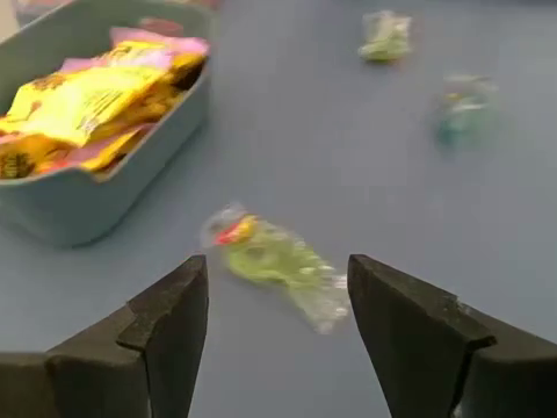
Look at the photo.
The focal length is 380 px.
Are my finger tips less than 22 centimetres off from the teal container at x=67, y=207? Yes
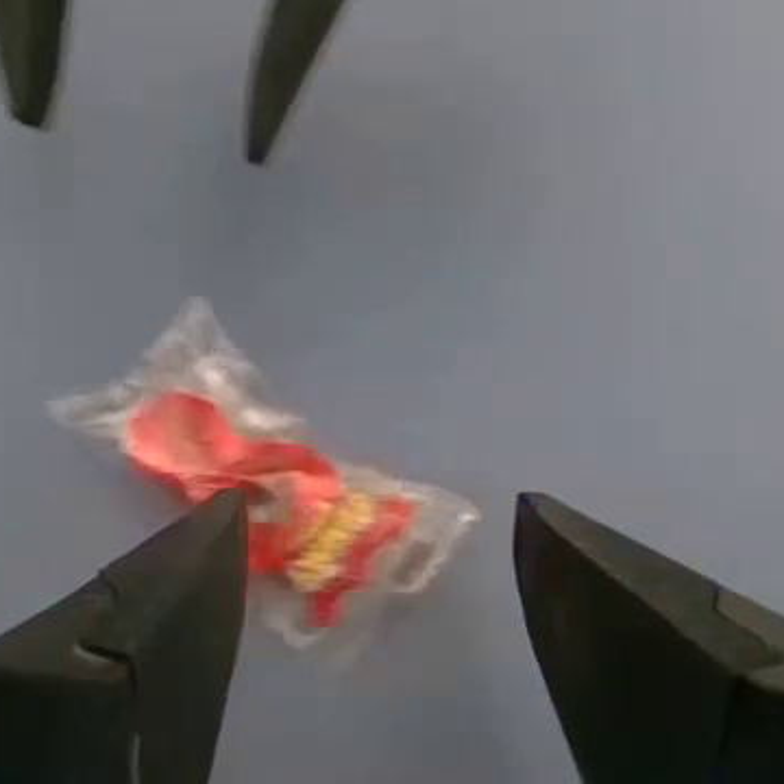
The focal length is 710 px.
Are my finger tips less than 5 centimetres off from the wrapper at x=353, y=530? Yes
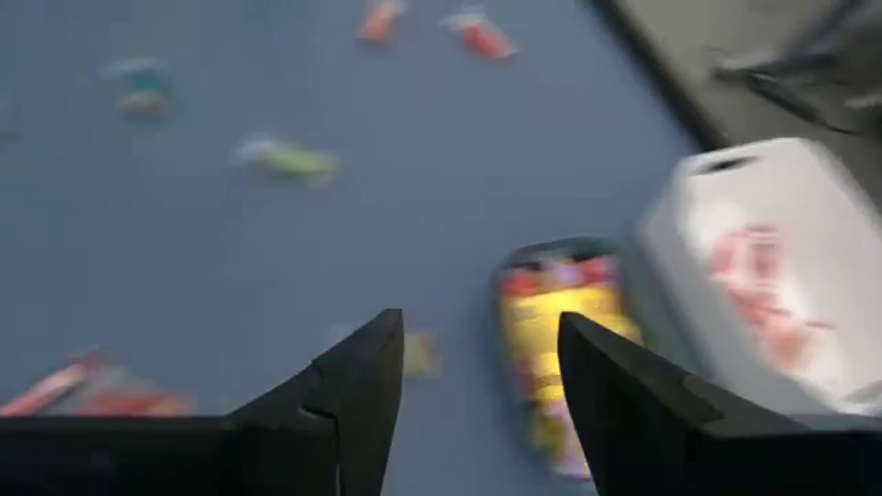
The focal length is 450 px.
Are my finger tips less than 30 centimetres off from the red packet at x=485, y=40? No
